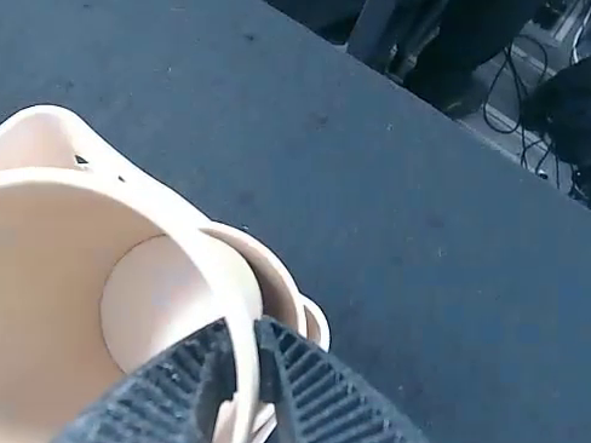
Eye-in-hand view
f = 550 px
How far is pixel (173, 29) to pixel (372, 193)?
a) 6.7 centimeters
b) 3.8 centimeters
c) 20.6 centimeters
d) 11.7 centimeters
c
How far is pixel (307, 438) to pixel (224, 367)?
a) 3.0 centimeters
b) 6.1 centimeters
a
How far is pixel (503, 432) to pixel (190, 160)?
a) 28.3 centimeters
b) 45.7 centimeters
a
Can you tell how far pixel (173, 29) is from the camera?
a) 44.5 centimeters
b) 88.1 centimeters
a
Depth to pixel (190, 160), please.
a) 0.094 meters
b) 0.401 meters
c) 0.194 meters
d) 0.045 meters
b
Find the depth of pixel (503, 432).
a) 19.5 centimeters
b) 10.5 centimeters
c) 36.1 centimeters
c
